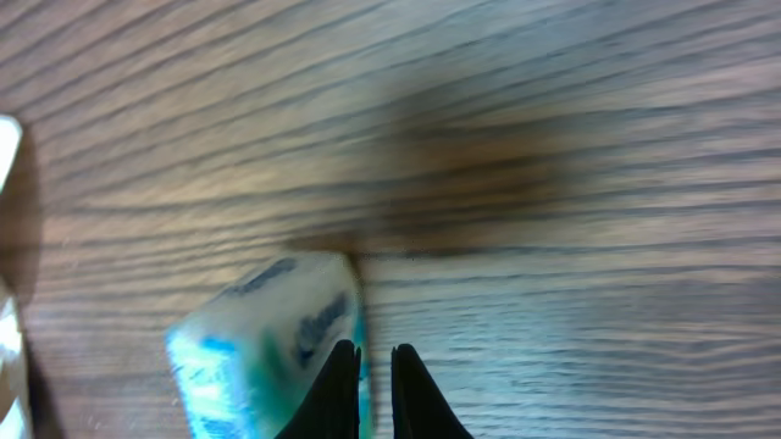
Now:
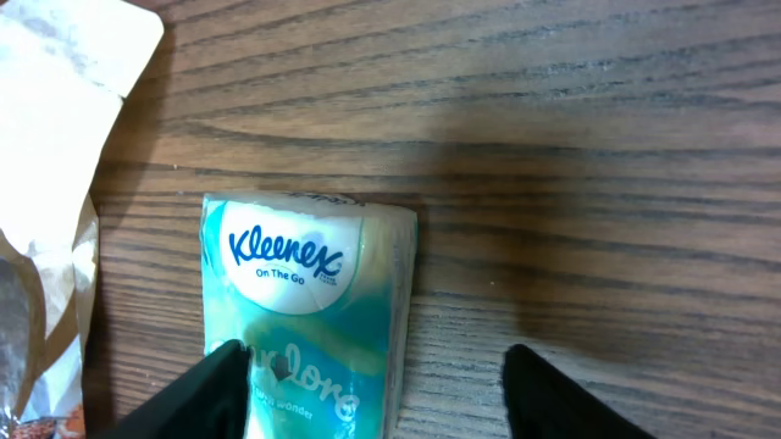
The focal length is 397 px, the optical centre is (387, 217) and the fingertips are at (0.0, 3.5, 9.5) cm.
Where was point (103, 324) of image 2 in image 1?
[40, 386]
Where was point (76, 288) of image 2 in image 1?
[5, 361]
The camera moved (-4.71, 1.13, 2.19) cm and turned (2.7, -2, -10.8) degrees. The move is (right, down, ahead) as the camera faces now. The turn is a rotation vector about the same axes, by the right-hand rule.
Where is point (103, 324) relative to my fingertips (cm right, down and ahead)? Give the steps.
In image 1: (40, 386)
Lens distortion: small
Without the rotation = (40, 386) rotated by (-2.7, 2, 10.8) degrees = (32, 336)
Disparity in x = 32 - 103 = -71 px
Pixels from centre = 32 - 387 = -355 px
Depth = (focal length × move right - pixels from centre × move ahead) / disparity = (397 × (-4.71) - (-355) × 2.19) / (-71) = (-1869.87 - (-777.45)) / (-71) = -1092.42 / (-71) = 15.4 cm
Right of the camera ≈ -11.2 cm
Down from the camera ≈ 4.2 cm
Offset = (right, down, depth) - fingertips = (-11.2, 4.2, 15.4) - (0.0, 3.5, 9.5) = (-11.2, 0.7, 5.9) cm
Between the fingers? no
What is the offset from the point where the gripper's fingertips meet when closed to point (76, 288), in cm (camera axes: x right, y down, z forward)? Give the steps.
In image 1: (5, 361)
Lens distortion: small
Without the rotation = (5, 361) rotated by (-2.7, 2, 10.8) degrees = (5, 305)
Disparity in x = 5 - 76 = -71 px
Pixels from centre = 5 - 387 = -382 px
Depth = (focal length × move right - pixels from centre × move ahead) / disparity = (397 × (-4.71) - (-382) × 2.19) / (-71) = (-1869.87 - (-836.58)) / (-71) = -1033.29 / (-71) = 14.6 cm
Right of the camera = (x - centre x) × depth / focal length = (76 - 387) × 14.6 / 397 = -11.4 cm
Down from the camera = (y - centre y) × depth / focal length = (288 - 217) × 14.6 / 397 = 2.6 cm
Offset = (right, down, depth) - fingertips = (-11.4, 2.6, 14.6) - (0.0, 3.5, 9.5) = (-11.4, -0.9, 5.1) cm
Between the fingers? no
